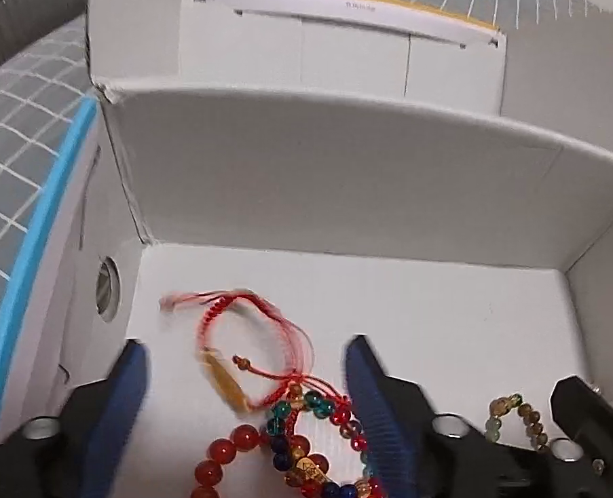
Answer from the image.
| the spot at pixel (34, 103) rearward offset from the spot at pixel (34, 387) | 20.9 centimetres |
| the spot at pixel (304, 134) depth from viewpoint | 19.0 centimetres |
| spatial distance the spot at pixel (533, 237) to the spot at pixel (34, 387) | 29.3 centimetres |
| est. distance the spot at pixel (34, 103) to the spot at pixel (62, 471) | 37.9 centimetres |
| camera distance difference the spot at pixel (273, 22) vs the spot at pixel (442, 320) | 9.9 centimetres |
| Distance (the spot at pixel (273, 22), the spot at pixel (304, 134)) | 23.6 centimetres |
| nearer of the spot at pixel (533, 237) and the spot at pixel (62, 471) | The spot at pixel (62, 471) |
